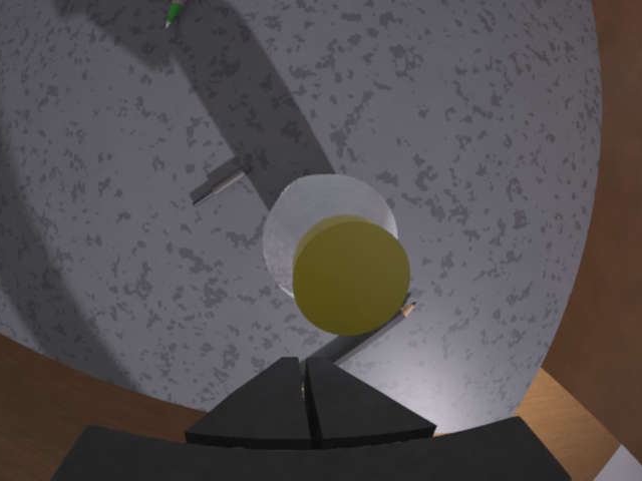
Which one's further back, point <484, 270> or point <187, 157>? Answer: Point <484, 270>
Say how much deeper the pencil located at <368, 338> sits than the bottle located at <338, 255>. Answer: 0.156 m
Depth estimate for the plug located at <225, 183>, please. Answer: 0.199 m
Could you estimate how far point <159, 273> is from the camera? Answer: 0.215 m
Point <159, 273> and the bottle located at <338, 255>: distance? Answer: 0.191 m
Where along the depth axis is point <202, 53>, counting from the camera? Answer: 0.186 m
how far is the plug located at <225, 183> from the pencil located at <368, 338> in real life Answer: 0.154 m
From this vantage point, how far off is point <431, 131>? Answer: 0.212 m
